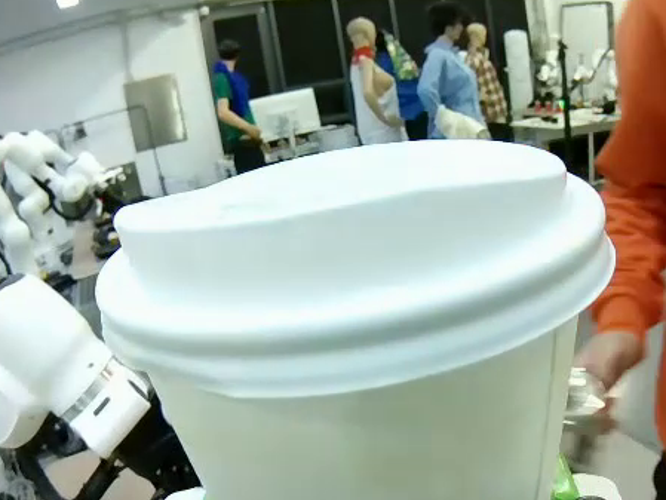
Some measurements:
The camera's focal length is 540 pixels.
- Along the viewing direction, how far away is the surface at (46, 171) (feet)? Digits only.
= 6.9
- Work out how far the surface at (58, 129) is from the camera's viewpoint. Report lengths in feet. Digits only.
= 18.1
- I'd like the distance from the camera to the surface at (184, 49). Report lengths in feet. Digits only.
= 19.8
- What's the 3D distance the surface at (310, 114) to the surface at (334, 67) (feet)? Digits only.
= 6.2
- Would you say the surface at (310, 114) lies more than 7 ft from where the camera is?
= yes
